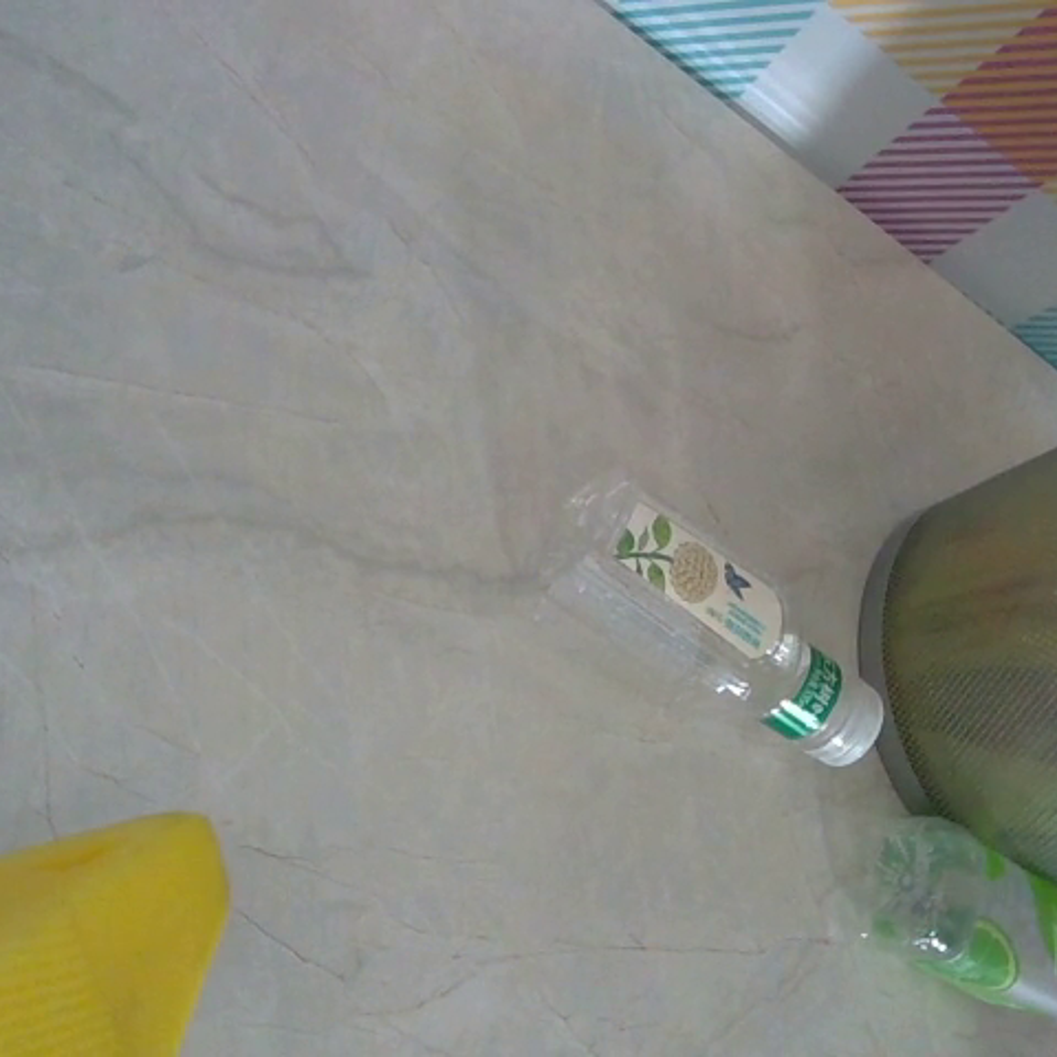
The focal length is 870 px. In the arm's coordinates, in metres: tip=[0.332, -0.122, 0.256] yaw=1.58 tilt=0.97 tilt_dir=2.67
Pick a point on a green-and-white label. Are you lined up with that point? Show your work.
Green-and-white label: pixel (800, 716)
Where the gripper would land if lowered vertically: (246, 865)
Error right in the picture ≈ 0.198 m
Error up in the picture ≈ 0.056 m
Picture right, in the arm's axes = (cos(yaw), sin(yaw)) = (cos(1.58), sin(1.58)) = (-0.009, 1.000)
Picture up, in the arm's axes = (-sin(yaw), cos(yaw)) = (-1.000, -0.009)
Move = error right × picture right + error up × picture up = 0.198 × (-0.009, 1.000) + 0.056 × (-1.000, -0.009) = (-0.058, 0.197) m
Target = tip + move = (0.332, -0.122) + (-0.058, 0.197) = (0.274, 0.075) m
Length of the move = √((-0.058)² + 0.197²) = 0.205 m
Lined up (within 0.02 m)? 0.205 ≥ 0.02, so no
